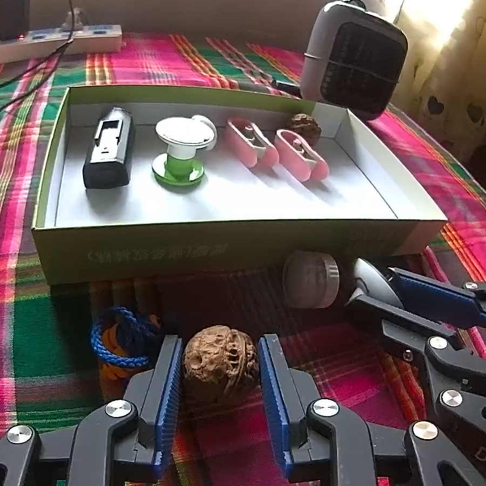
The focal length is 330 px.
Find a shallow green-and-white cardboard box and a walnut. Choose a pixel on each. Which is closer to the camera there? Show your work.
Shallow green-and-white cardboard box: pixel (242, 218), depth ~ 13.6 cm
Walnut: pixel (221, 369), depth ~ 10.5 cm
Compare the depths: 10.5 < 13.6
Closer to the camera: walnut
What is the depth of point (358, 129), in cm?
26.0
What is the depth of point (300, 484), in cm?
10.7
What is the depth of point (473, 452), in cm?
6.2
